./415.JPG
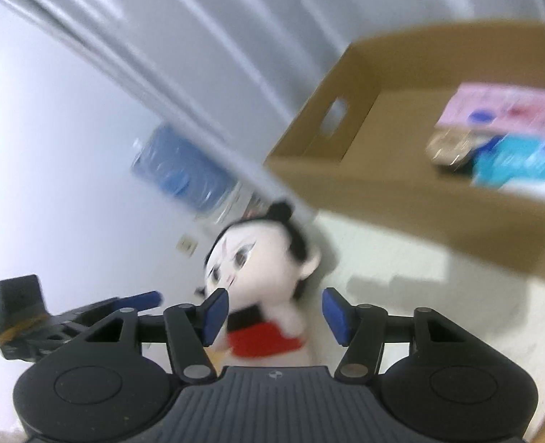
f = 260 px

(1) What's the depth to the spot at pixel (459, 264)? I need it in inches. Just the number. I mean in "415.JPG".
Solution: 8.0
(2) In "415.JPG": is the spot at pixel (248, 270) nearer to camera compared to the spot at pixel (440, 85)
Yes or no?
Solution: yes
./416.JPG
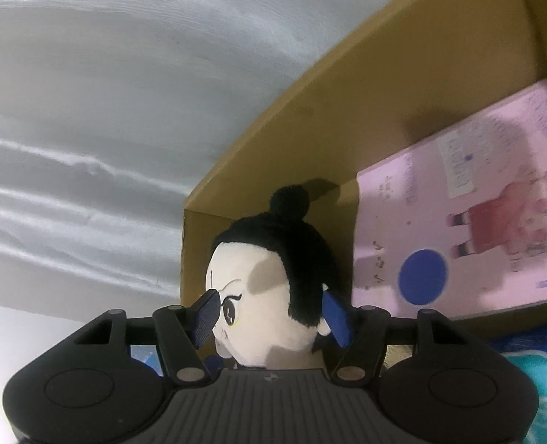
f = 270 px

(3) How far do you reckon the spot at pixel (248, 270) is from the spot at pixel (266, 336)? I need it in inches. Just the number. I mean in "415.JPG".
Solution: 2.6
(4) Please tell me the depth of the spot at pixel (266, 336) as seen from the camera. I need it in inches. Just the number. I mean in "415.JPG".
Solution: 9.2
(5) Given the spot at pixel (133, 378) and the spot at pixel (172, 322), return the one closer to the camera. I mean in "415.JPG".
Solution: spot at pixel (133, 378)
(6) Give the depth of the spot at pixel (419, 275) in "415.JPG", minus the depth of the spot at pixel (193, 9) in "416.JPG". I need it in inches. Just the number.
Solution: 3.3
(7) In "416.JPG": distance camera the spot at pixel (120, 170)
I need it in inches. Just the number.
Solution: 11.1
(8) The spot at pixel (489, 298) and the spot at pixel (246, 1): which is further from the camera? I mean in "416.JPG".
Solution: spot at pixel (246, 1)
